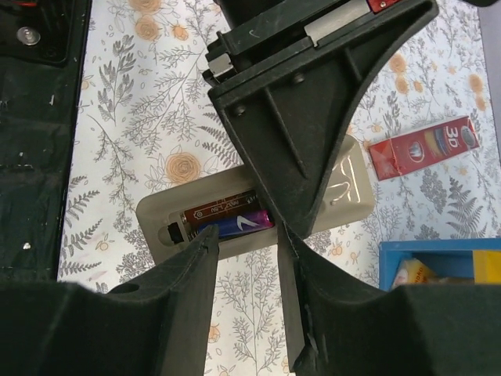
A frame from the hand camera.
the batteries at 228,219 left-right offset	Left 0.01 metres.
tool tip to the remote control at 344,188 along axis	0.02 metres.
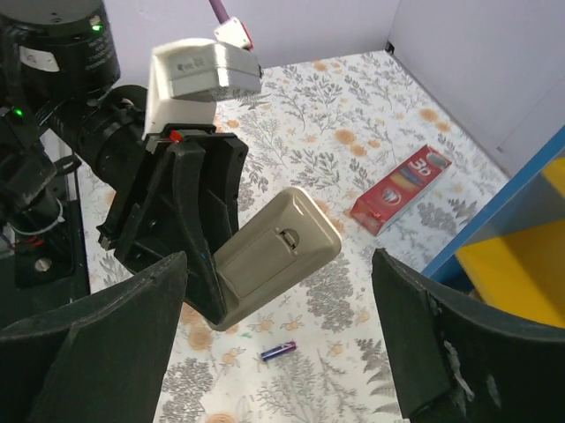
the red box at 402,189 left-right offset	Right 0.18 metres.
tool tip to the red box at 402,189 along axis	0.29 metres.
